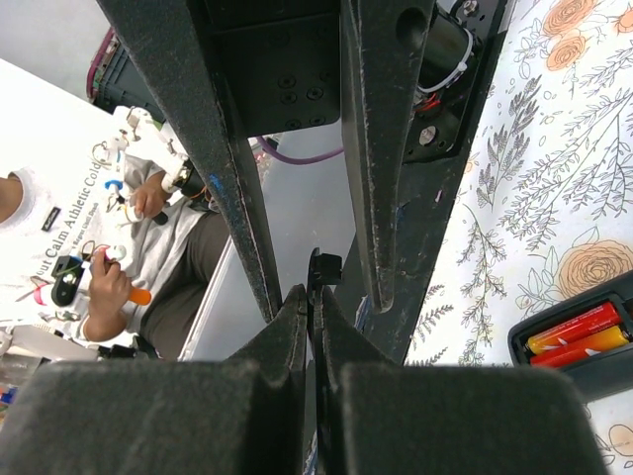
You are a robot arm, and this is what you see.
camera-nearest of the thin black cover plate at (322, 267) and pixel (320, 244) - the thin black cover plate at (322, 267)
closer one (pixel (150, 173), pixel (215, 71)) - pixel (215, 71)
distance from camera to pixel (440, 57) - 34 centimeters
pixel (440, 57) / the thin black cover plate at (322, 267) distance - 30 centimeters
pixel (251, 48) depth - 12 centimeters
pixel (150, 173)–pixel (251, 48) distance - 107 centimeters
